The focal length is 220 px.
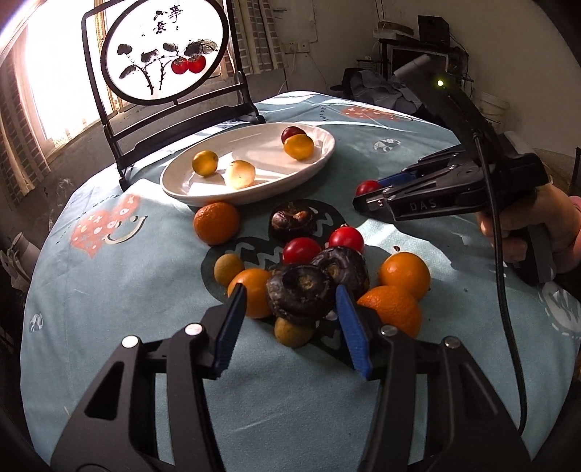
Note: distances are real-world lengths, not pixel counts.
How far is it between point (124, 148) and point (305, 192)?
105.1cm

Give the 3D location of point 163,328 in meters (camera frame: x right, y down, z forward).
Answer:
(-0.106, 0.082, 0.151)

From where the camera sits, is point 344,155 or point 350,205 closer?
point 350,205

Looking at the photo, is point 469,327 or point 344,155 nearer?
point 469,327

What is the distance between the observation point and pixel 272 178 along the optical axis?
0.278m

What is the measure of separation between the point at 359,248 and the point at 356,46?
1640 mm

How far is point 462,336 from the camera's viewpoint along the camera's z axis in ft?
0.374

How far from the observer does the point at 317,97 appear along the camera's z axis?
593mm

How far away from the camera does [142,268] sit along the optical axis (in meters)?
0.200

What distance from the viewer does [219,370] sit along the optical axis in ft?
0.200

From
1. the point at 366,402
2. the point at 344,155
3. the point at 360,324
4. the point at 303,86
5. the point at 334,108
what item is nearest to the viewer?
the point at 360,324

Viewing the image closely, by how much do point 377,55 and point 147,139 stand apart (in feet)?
5.429

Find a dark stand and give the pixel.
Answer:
[163, 55]

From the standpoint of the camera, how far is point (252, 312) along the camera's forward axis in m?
0.144

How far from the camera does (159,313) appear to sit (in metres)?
0.162

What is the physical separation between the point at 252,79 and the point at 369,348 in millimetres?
1255

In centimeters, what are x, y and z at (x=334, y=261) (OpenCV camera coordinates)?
(3.0, 2.2, 14.9)

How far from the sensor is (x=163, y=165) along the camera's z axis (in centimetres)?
38.2
